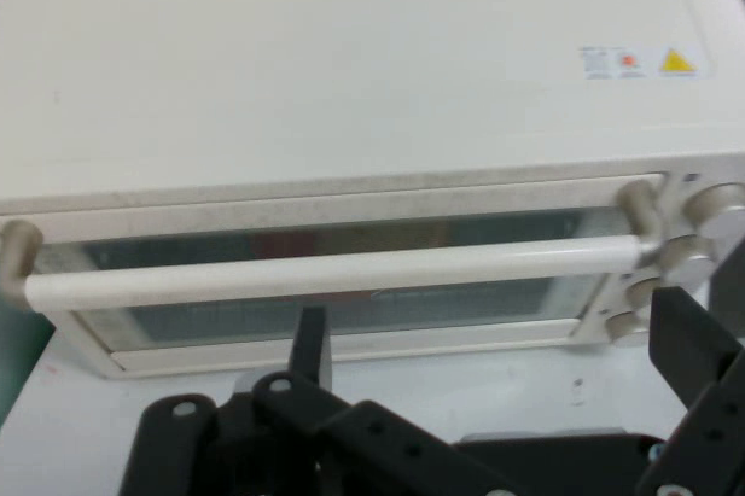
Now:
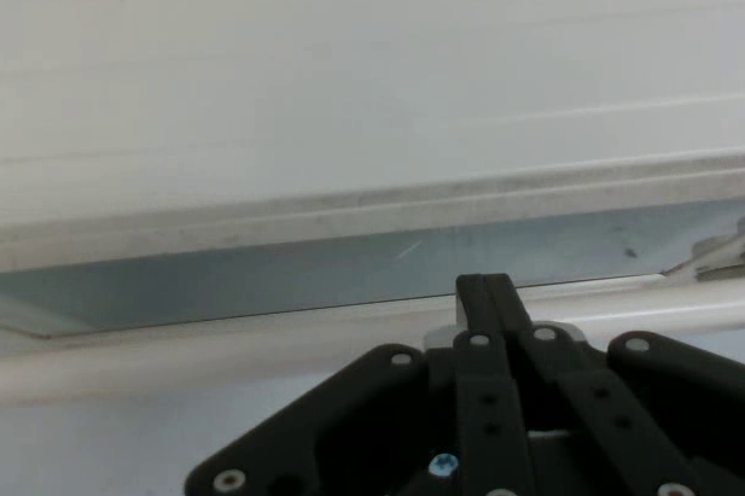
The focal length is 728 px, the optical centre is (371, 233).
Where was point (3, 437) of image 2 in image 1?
[60, 445]
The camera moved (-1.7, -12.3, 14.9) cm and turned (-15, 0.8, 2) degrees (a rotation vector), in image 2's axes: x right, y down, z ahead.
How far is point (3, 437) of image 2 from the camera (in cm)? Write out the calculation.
Match in image 1: (60, 445)
Lens distortion: small
With the camera's turn undone = (60, 445) rotated by (15, -0.8, -2) degrees = (65, 260)
Parallax in y = 260 - 437 = -177 px
Pixels from centre = 260 - 233 = 27 px
Depth = (focal length * move down - pixels from centre * move ahead) / parallax = (728 * (-12.3) - 27 * 14.9) / (-177) = (-8954.4 - 402.3) / (-177) = -9356.7 / (-177) = 52.9 cm
